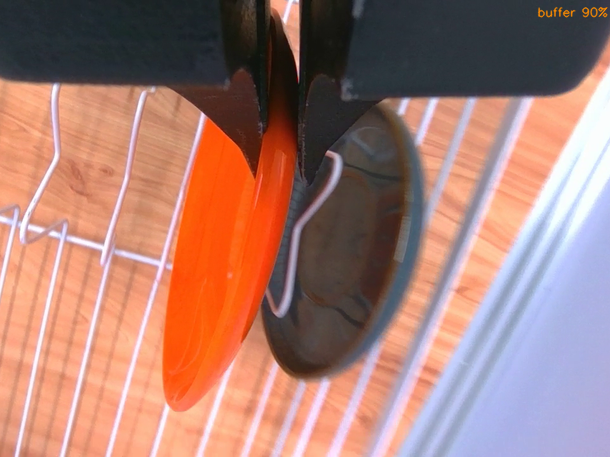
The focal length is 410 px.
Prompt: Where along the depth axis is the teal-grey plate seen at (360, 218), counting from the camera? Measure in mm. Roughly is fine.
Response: 183 mm.

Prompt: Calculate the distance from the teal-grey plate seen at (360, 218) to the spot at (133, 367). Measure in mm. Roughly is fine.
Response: 209 mm.

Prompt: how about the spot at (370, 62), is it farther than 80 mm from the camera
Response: No.

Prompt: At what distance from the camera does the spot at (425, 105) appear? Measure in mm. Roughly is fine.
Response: 271 mm.

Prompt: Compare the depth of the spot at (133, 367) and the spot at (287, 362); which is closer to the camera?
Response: The spot at (287, 362).

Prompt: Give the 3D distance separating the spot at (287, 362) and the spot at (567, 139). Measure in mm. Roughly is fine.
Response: 237 mm.

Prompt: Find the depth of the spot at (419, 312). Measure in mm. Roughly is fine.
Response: 301 mm.

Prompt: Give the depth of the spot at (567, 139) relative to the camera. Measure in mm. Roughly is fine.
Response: 285 mm.

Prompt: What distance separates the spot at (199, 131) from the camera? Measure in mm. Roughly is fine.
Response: 259 mm.

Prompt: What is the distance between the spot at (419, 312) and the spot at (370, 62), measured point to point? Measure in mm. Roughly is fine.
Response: 288 mm.

